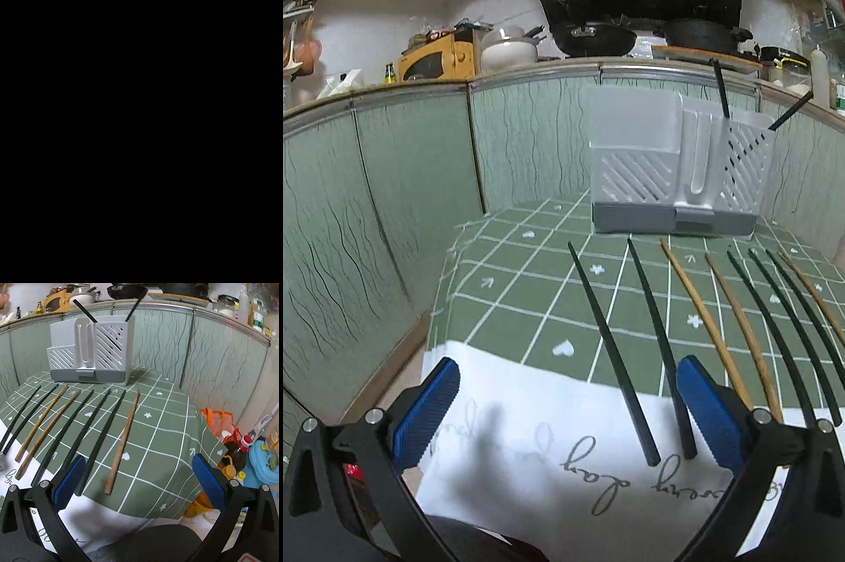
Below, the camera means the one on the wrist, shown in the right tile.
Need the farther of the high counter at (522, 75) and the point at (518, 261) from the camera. high counter at (522, 75)
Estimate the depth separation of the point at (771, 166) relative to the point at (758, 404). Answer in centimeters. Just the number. 10.9
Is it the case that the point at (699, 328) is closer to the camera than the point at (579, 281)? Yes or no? yes
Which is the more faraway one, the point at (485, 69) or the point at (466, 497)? point at (485, 69)
